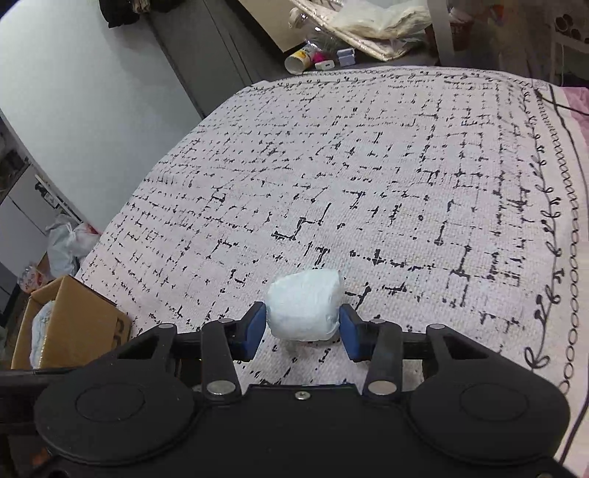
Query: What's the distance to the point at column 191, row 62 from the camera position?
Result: 46.3 inches
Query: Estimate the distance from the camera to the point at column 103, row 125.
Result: 40.3 inches
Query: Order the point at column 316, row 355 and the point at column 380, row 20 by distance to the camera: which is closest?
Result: the point at column 316, row 355
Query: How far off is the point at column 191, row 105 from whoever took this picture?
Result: 56.8 inches
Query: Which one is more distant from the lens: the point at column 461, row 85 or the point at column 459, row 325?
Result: the point at column 461, row 85
